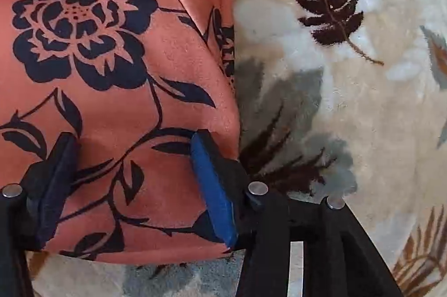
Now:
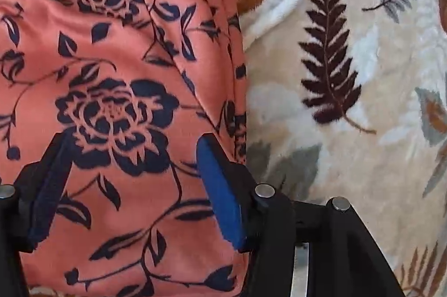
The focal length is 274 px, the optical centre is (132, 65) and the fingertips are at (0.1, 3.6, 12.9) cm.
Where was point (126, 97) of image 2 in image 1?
out of view
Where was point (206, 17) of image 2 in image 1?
out of view
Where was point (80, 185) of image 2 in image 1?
[33, 102]
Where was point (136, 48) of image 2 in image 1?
out of view
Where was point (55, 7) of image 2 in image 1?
out of view
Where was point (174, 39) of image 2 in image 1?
out of view
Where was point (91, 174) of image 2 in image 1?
[47, 89]
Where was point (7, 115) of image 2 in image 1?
out of view
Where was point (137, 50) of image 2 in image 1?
out of view
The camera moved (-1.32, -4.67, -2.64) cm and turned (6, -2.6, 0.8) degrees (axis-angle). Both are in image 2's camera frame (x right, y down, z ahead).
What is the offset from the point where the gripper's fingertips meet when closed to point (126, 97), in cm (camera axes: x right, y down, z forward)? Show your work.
In image 1: out of view, so can't triangulate
Depth ≈ 17.5 cm
Right of the camera = (x − centre x) × depth / focal length = (126 − 132) × 17.5 / 274 = -0.4 cm
Down from the camera = (y − centre y) × depth / focal length = (97 − 65) × 17.5 / 274 = 2.0 cm
Offset = (right, down, depth) − fingertips = (-0.4, 2.0, 17.5) − (0.1, 3.6, 12.9) = (-0.5, -1.6, 4.6) cm
Would closing now pinch that exact spot? no
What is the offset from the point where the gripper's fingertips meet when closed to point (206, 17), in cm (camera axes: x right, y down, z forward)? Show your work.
In image 1: out of view, so can't triangulate
Depth ≈ 20.1 cm
Right of the camera ≈ 5.7 cm
Down from the camera ≈ -3.7 cm
Offset = (right, down, depth) − fingertips = (5.7, -3.7, 20.1) − (0.1, 3.6, 12.9) = (5.6, -7.3, 7.2) cm
Would closing now pinch that exact spot? no
